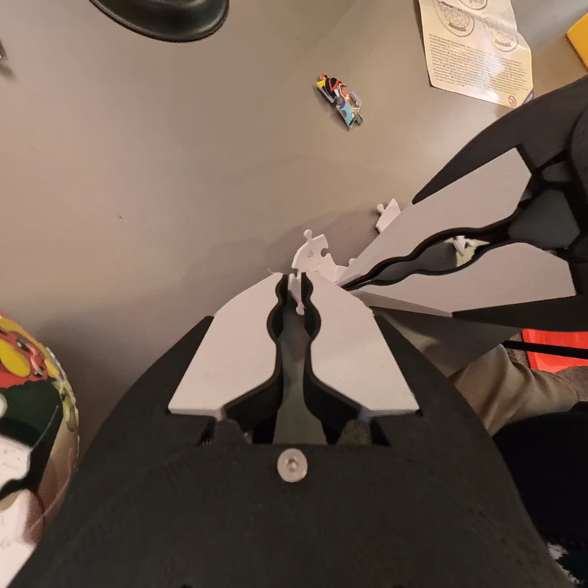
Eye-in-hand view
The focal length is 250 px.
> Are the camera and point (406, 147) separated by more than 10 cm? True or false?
true
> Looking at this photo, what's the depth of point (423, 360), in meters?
about 0.08 m
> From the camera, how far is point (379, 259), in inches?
about 5 in
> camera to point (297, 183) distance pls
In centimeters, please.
about 17 cm
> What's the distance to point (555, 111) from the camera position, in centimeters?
about 9 cm
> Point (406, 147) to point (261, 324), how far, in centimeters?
about 20 cm
